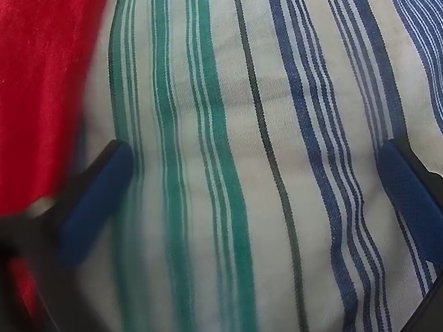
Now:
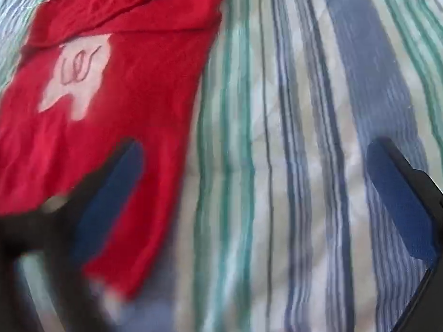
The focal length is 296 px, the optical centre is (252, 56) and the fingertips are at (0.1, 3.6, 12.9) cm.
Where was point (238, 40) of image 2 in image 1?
out of view
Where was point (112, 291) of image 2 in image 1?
out of view
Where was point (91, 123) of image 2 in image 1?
out of view
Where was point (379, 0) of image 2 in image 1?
out of view
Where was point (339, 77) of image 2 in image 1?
out of view
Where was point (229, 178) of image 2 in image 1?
[171, 124]
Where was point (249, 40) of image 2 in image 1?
out of view
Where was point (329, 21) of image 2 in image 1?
out of view
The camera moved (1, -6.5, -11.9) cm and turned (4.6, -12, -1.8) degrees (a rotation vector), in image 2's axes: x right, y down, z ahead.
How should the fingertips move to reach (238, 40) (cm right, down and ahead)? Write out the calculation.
Match in image 1: out of view, so can't triangulate
Depth by eye ~ 31.2 cm
Right of the camera = (x - centre x) * depth / focal length = (238 - 252) * 31.2 / 296 = -1.5 cm
Down from the camera = (y - centre y) * depth / focal length = (40 - 56) * 31.2 / 296 = -1.7 cm
Offset = (right, down, depth) - fingertips = (-1.5, -1.7, 31.2) - (0.1, 3.6, 12.9) = (-1.6, -5.3, 18.3) cm
Would the fingertips close on that exact spot? no
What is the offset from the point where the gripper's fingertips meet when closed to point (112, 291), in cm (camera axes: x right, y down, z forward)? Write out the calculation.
Match in image 1: out of view, so can't triangulate
Depth by eye ~ 16.5 cm
Right of the camera ~ -11.6 cm
Down from the camera ~ 19.5 cm
Offset = (right, down, depth) - fingertips = (-11.6, 19.5, 16.5) - (0.1, 3.6, 12.9) = (-11.7, 15.9, 3.6) cm
Would the fingertips close on that exact spot? no
